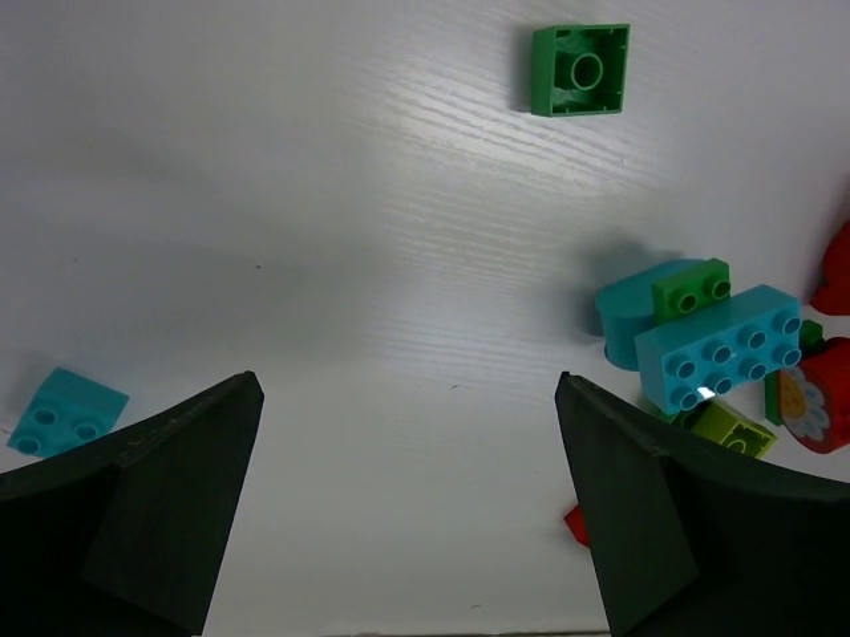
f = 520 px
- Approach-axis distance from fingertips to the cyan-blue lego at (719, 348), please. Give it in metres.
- 0.040 m
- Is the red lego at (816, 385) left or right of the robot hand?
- Right
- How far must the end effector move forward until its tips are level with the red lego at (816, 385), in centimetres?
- 6.8 cm
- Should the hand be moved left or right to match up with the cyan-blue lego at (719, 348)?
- Right
